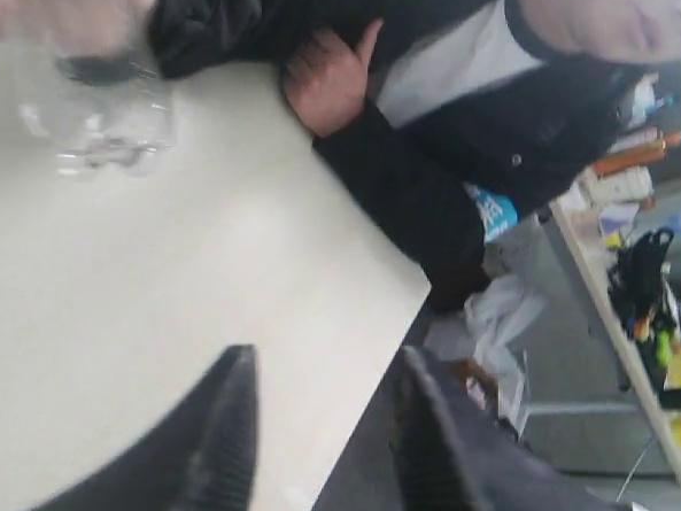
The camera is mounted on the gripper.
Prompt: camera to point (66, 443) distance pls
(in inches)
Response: 14.7 inches.

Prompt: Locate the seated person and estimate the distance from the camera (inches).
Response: (457, 115), 25.6 inches

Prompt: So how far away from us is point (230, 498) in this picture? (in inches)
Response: 4.3 inches.

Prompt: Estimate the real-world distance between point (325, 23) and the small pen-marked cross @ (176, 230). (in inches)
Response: Not in this picture.

